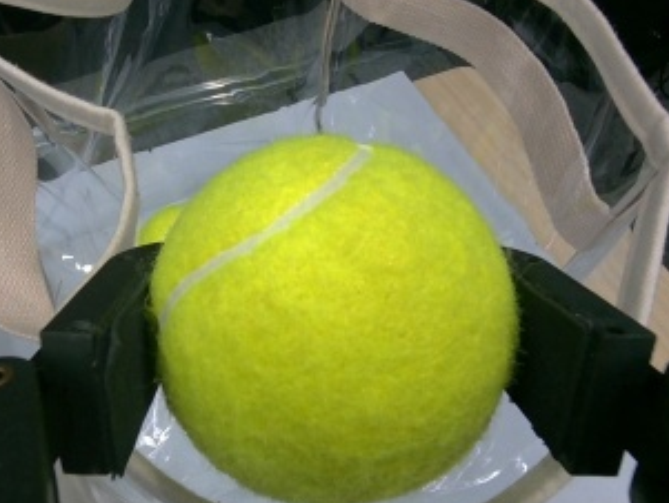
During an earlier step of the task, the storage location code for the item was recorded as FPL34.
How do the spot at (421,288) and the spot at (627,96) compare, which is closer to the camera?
The spot at (421,288).
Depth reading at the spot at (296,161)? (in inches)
3.0 in.
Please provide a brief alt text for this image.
A robotic gripper holds a bright yellow-green tennis ball above a clear plastic bag with beige straps.
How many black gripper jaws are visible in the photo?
Two jaws
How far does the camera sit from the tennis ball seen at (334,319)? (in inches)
2.6 in.
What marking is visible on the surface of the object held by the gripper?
A pale, curved seam line runs across its upper part.
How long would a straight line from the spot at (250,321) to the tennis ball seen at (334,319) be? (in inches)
0.5 in.
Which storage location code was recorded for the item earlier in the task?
FPL34
